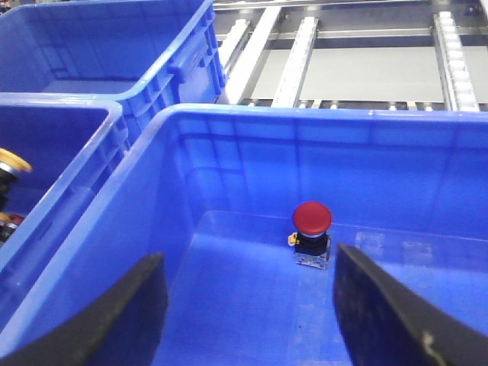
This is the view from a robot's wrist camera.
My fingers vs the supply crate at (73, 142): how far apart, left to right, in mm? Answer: Approximately 204 mm left.
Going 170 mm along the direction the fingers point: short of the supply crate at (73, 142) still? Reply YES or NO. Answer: YES
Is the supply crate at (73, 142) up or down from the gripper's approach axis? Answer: The gripper should go down.
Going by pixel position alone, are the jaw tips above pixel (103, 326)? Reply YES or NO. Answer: YES.
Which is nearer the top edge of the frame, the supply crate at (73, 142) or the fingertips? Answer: The supply crate at (73, 142) is closer to the top edge than the fingertips.
